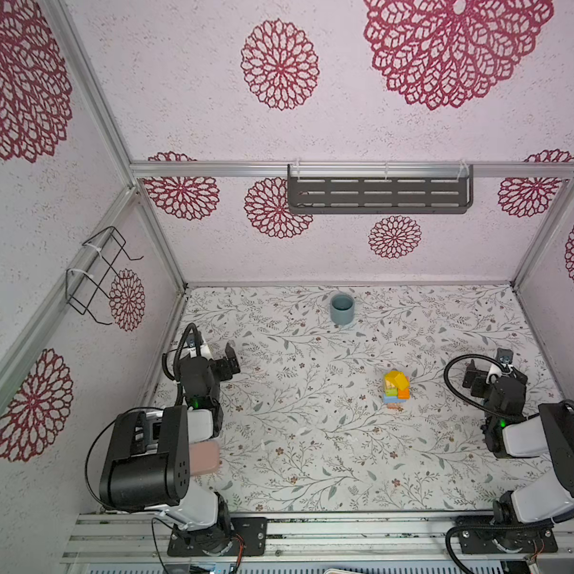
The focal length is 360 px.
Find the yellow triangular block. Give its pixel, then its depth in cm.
(397, 380), 88.3 cm
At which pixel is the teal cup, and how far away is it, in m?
(342, 306), 1.116 m
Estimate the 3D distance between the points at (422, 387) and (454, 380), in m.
0.096
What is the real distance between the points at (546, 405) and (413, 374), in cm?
49.2
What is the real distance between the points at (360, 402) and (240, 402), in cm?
32.3
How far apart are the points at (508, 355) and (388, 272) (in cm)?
55.5
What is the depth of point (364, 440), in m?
0.894
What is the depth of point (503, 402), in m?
0.728
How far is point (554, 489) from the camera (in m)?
0.543
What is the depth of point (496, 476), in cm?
83.9
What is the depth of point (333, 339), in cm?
109.7
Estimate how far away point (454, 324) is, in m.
1.135
